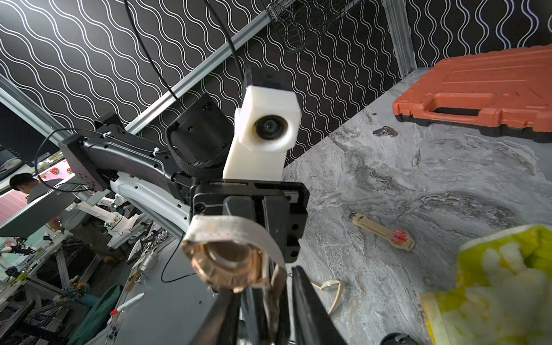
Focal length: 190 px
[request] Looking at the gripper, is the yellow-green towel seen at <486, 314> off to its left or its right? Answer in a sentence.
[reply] For alignment with the yellow-green towel seen at <486, 314>, the direction of travel is right.
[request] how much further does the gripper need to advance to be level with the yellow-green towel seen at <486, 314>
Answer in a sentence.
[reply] The along-axis distance from the fingertips to the yellow-green towel seen at <486, 314> works out to 6.4 cm.
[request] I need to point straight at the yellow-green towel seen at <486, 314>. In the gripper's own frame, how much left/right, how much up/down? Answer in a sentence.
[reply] In the end effector's frame, pointing the fingers straight at the yellow-green towel seen at <486, 314> calls for a shift of 24.1 cm right and 14.2 cm down.
